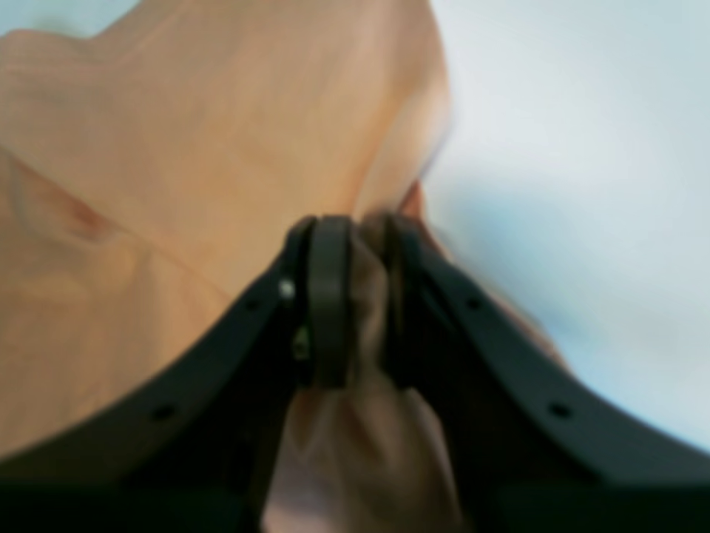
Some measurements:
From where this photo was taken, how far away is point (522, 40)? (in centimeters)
Roughly 13.5 centimeters
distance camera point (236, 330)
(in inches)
Roughly 2.9 inches
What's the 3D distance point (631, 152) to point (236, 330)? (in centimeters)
Roughly 12.3 centimeters
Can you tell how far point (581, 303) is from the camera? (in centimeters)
Roughly 11.9 centimeters
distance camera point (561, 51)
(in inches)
Roughly 5.1 inches
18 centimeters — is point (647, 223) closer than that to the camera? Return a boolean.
True
